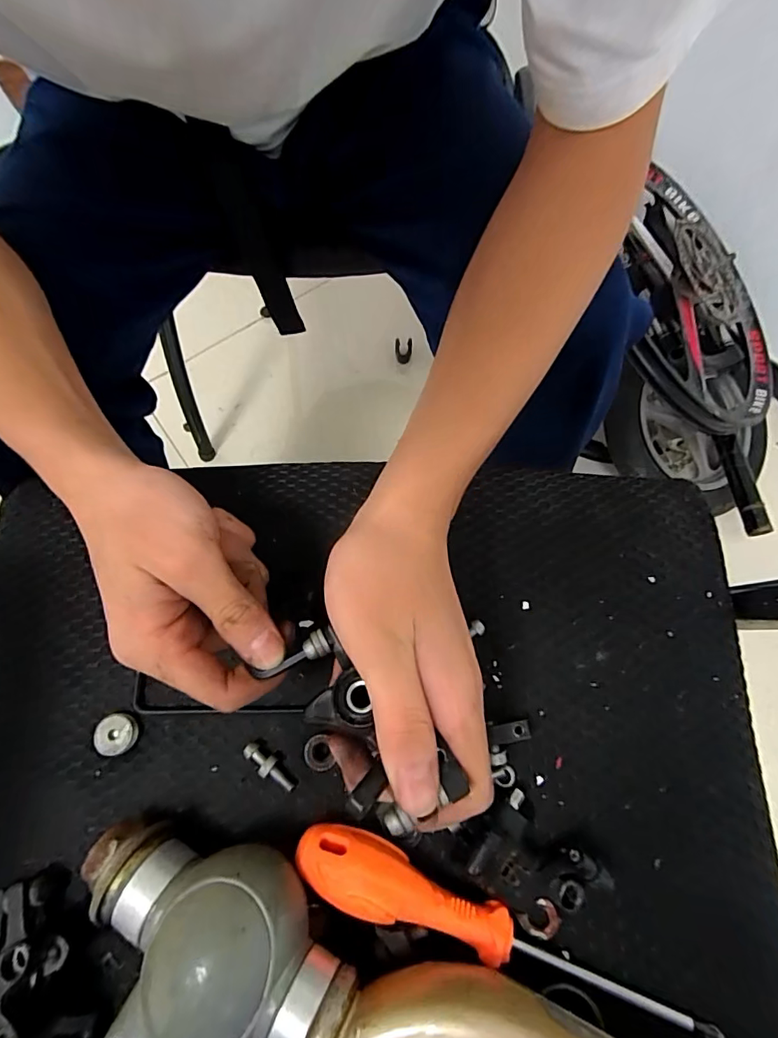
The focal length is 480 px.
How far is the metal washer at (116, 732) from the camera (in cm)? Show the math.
Edges: (92, 735), (139, 735)
Actual size ≈ 2.6 cm
Apparent size = 139 − 92 = 47 px
Distance from the camera = focal length × actual size ÷ apparent size = 480 × 2.6 ÷ 47 = 26.6 cm
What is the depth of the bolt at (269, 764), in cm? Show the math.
Edges: (250, 742), (290, 792)
Actual size ≈ 3.5 cm
Apparent size = √((290 − 250)² + (792 − 742)²) = 64 px
Distance from the camera = focal length × actual size ÷ apparent size = 480 × 3.5 ÷ 64 = 26.2 cm
